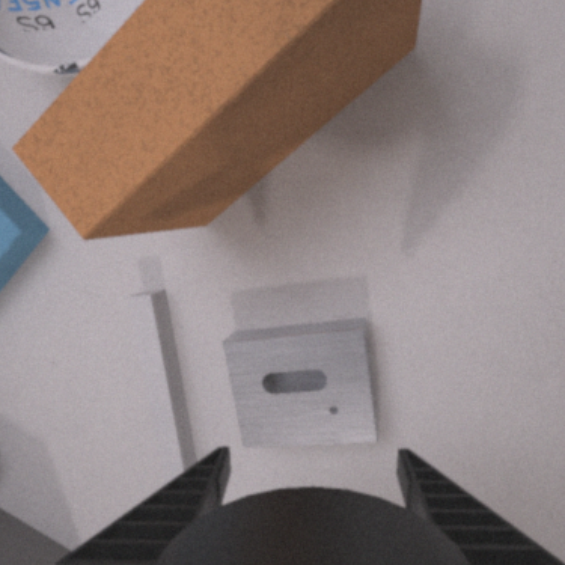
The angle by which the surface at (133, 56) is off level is 0°.
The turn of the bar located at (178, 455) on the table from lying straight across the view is 83°.
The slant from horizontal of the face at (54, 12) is 45°.
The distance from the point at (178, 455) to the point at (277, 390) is 7.3 cm.
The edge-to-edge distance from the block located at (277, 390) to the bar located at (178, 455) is 3.7 cm.
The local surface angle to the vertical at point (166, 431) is 90°.
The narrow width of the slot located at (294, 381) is 1.1 cm.
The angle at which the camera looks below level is 74°.
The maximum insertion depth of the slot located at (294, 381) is 1.6 cm.
